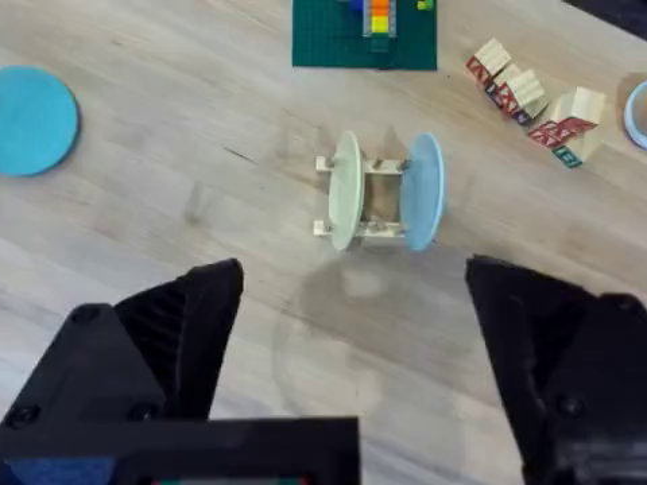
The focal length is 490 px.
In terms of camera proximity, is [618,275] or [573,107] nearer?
[573,107]

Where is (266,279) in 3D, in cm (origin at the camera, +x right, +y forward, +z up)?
(-6.0, 52.9, -3.9)

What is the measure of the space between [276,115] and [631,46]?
41.3cm

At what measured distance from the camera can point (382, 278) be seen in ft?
1.737

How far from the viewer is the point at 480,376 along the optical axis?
0.526m

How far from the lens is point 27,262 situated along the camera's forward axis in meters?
0.528

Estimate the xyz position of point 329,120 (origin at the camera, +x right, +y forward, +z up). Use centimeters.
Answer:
(0.7, 53.6, 13.3)

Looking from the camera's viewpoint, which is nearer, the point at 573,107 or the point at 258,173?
the point at 573,107

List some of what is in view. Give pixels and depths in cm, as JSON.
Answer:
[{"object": "cream plate", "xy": [344, 189], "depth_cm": 47.3}, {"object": "blue plate", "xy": [426, 189], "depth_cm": 45.8}]

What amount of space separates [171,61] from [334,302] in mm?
313

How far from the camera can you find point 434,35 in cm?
53.9

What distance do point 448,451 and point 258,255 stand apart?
29.2 cm

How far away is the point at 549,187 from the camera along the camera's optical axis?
53.5cm

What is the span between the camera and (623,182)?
536 mm

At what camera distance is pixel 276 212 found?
0.531 metres

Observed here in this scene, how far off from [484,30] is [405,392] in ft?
1.348

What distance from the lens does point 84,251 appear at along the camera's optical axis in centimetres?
52.9
